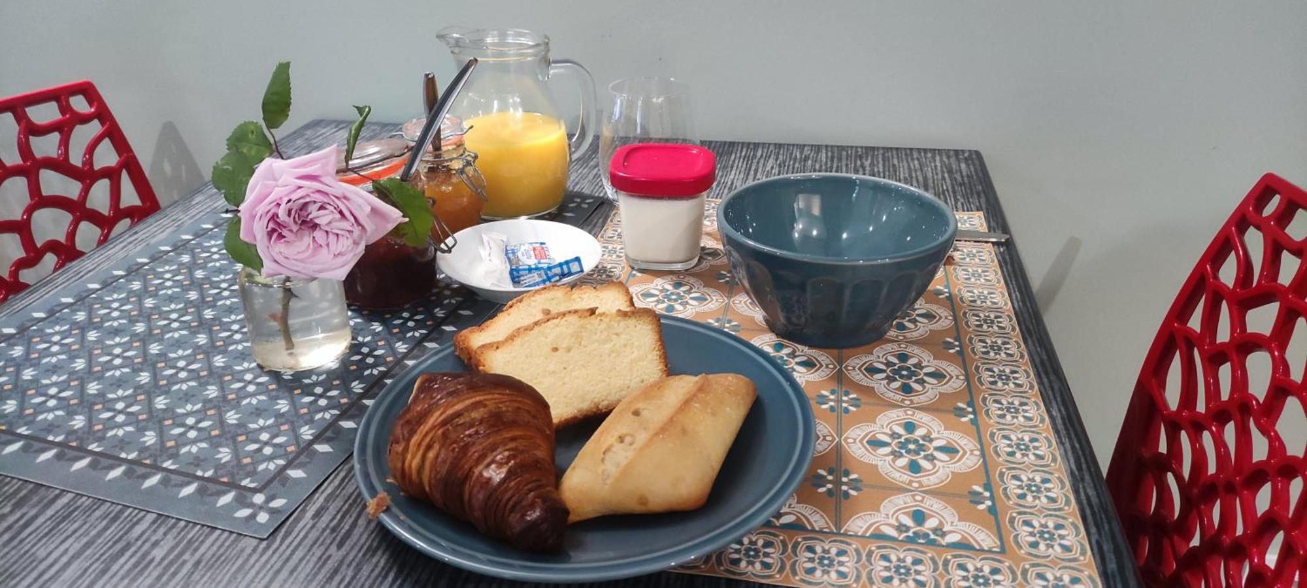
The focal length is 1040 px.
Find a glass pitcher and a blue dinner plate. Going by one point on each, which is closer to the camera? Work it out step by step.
Glass pitcher: pixel (517, 117), depth ≈ 91.9 cm
Blue dinner plate: pixel (617, 536), depth ≈ 51.1 cm
Compare the depths: 51.1 < 91.9
Closer to the camera: blue dinner plate
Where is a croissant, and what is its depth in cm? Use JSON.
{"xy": [482, 456], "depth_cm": 50.5}
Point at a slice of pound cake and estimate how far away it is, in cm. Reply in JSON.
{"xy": [580, 359], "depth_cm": 63.3}
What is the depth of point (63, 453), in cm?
59.6
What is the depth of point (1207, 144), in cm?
106.4
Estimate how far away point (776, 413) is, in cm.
59.5
